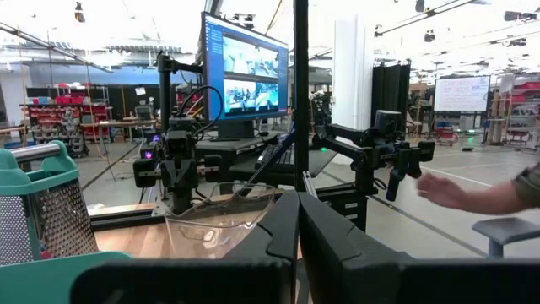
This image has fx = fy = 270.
Prompt: Find the real distance, not the image one, between the surface at <219, 68> and the surface at <167, 214>. Measure in meters.
Response: 0.63 meters.

Prompt: For the surface at <167, 214> and the surface at <356, 31>, which is farther from the camera?
Response: The surface at <356, 31>.

Prompt: How far away does the surface at <54, 38> sit from the point where this was shot? Measure in meters.
Response: 4.48 meters.

Prompt: Which sits in front relative to the camera, the surface at <219, 68> or the surface at <329, 243>?
Response: The surface at <329, 243>.

Prompt: How far is it from the surface at <54, 38> over to the surface at <356, 31>? Measure in meters.
Response: 4.81 meters.

Prompt: How far back from the lens is the surface at <123, 15>? Measure in meters.
Response: 4.48 meters.

Prompt: distance camera the surface at <80, 32>
Measure in meters.
Response: 4.50 meters.

